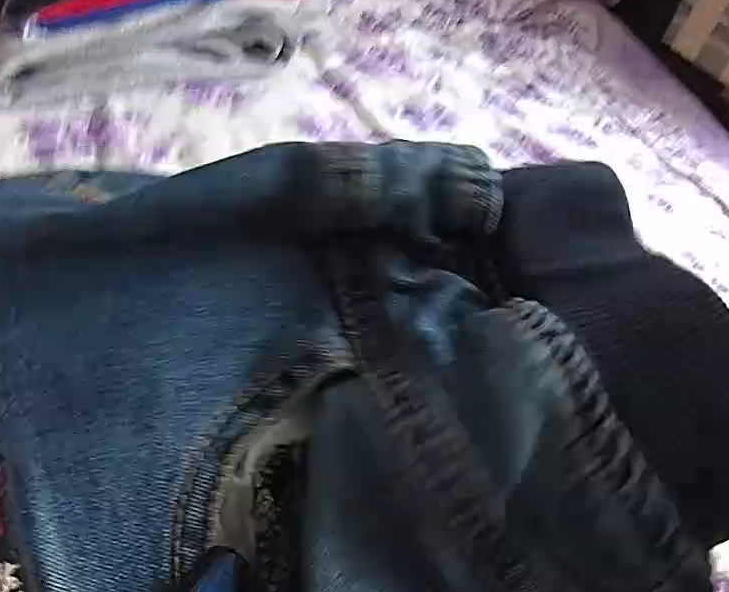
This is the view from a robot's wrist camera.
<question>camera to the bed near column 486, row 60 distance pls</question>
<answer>Its depth is about 60.9 centimetres.</answer>
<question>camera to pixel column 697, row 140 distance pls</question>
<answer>Its depth is about 67.8 centimetres.</answer>
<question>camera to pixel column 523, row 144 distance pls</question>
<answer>Its depth is about 45.0 centimetres.</answer>
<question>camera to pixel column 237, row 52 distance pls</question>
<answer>Its depth is about 39.6 centimetres.</answer>
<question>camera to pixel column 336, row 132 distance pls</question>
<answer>Its depth is about 37.0 centimetres.</answer>
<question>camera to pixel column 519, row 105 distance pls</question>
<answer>Its depth is about 52.3 centimetres.</answer>
